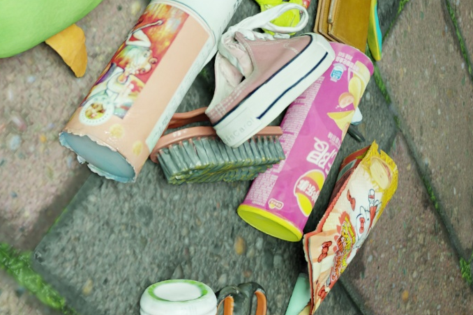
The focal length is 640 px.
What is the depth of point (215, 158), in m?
0.566
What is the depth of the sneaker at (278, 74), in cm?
60.0
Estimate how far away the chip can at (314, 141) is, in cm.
68.2
